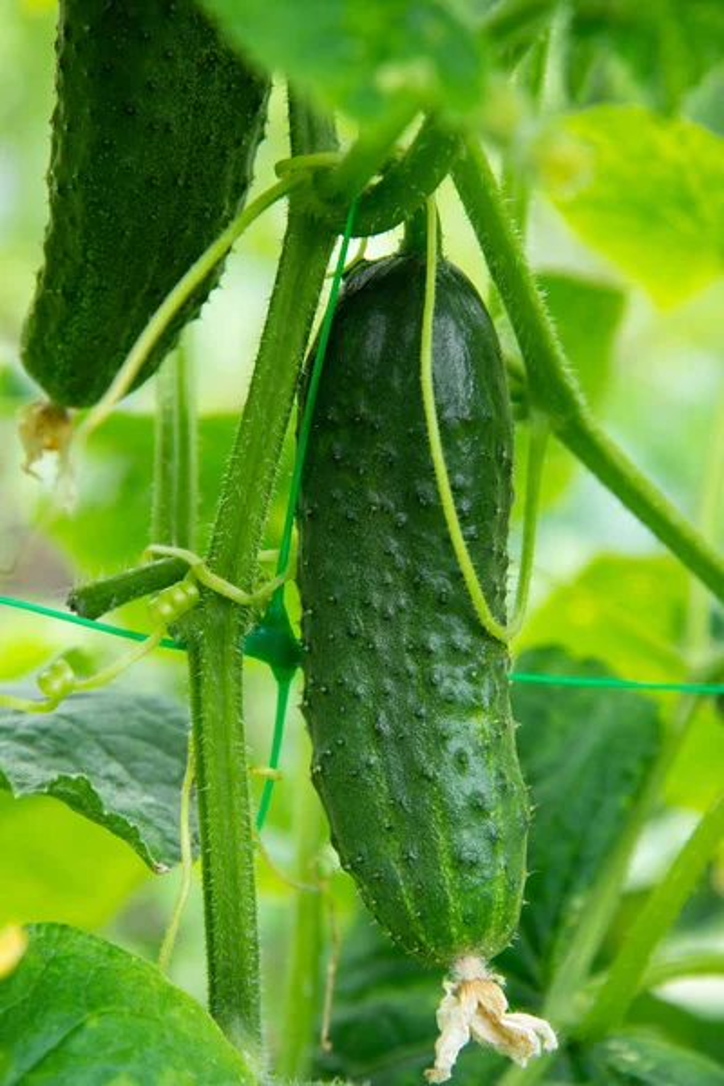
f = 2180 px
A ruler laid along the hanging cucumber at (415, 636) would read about 13.2 cm.
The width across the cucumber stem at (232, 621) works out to 0.8 cm.
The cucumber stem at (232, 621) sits 34.6 cm from the camera.
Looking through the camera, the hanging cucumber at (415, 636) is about 34.9 cm away.
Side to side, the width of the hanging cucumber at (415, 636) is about 3.2 cm.
